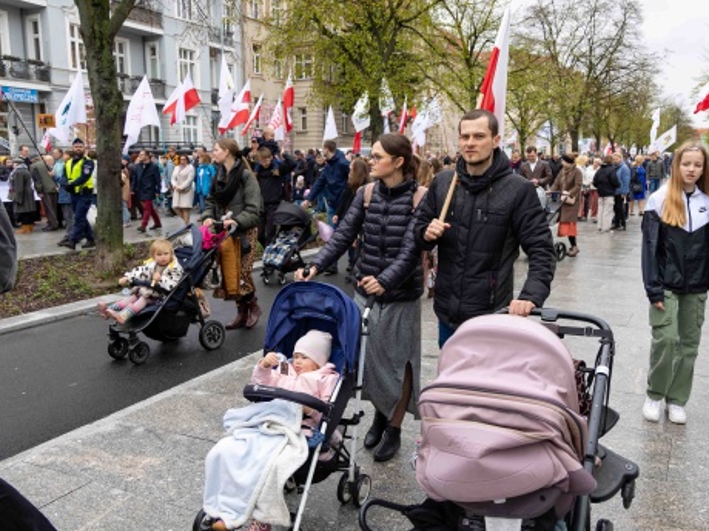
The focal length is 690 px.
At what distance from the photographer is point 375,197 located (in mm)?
4357

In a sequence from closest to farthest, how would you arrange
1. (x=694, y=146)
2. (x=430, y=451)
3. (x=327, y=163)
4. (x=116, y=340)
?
(x=430, y=451) → (x=694, y=146) → (x=116, y=340) → (x=327, y=163)

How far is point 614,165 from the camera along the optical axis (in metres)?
17.5

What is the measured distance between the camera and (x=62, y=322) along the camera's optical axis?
329 inches

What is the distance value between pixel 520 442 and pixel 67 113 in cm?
1446

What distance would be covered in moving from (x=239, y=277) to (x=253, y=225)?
0.64 metres

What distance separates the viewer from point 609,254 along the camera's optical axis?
13.5 meters

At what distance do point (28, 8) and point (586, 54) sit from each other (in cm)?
2945

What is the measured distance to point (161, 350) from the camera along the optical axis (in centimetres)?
717

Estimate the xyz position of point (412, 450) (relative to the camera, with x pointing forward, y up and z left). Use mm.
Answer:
(4392, -1178, -370)

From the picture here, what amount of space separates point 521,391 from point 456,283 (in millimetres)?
1615

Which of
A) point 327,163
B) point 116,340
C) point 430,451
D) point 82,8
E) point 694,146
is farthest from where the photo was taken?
point 327,163

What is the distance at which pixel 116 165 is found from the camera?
10.6m

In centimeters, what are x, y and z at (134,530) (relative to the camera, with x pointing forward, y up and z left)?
(347, -130, 108)

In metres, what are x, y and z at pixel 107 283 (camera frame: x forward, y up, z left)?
(10.14, -0.26, 3.53)

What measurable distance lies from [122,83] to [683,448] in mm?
37524

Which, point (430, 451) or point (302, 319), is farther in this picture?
point (302, 319)

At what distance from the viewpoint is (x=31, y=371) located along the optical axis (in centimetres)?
643

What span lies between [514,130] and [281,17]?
870 inches

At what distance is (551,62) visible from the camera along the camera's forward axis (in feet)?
122

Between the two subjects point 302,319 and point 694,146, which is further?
point 694,146

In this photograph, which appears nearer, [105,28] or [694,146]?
[694,146]

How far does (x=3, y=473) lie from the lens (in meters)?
4.14
